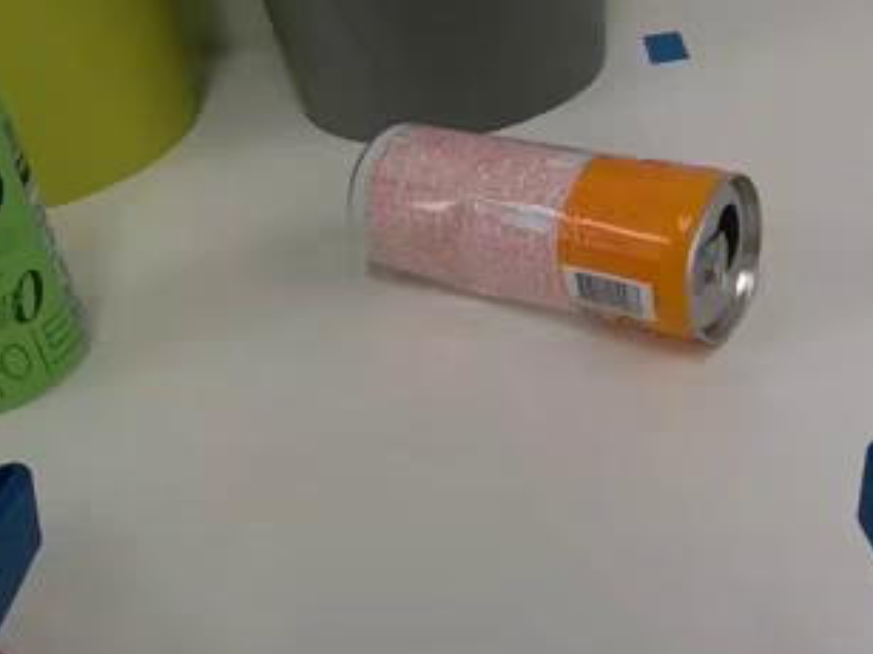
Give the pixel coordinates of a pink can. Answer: (x=555, y=231)
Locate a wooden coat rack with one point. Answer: not in view
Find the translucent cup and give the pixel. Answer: not in the image
